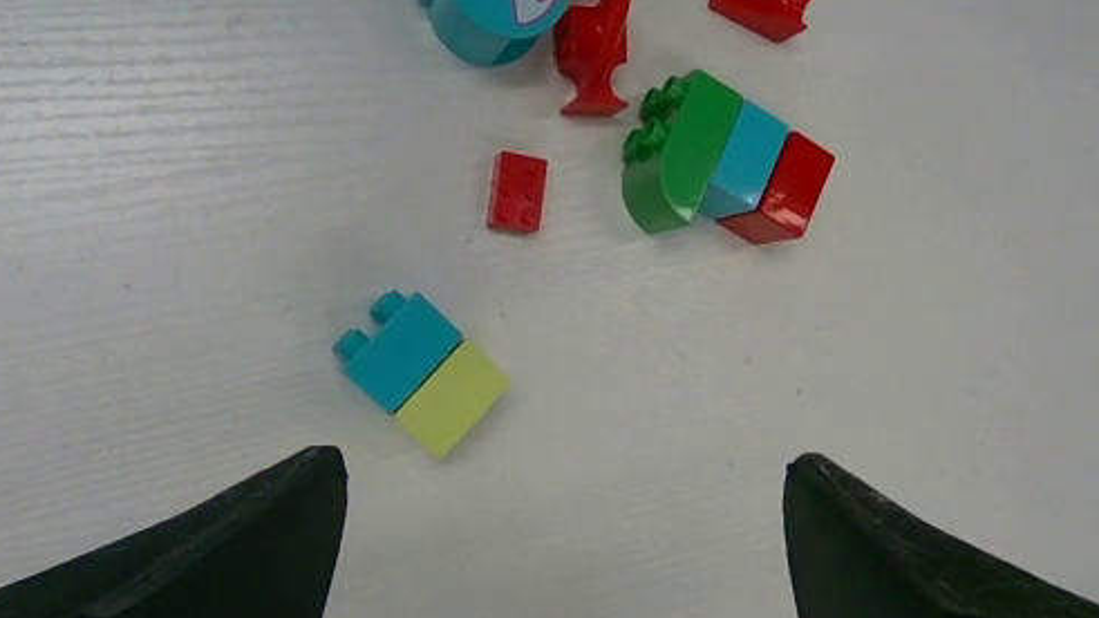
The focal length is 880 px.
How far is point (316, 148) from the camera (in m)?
0.268
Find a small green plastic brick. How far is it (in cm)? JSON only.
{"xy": [672, 153], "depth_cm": 27.6}
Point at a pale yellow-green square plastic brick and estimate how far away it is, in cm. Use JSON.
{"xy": [468, 384], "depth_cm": 25.6}
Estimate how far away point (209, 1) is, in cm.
25.5
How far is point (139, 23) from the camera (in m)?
0.250
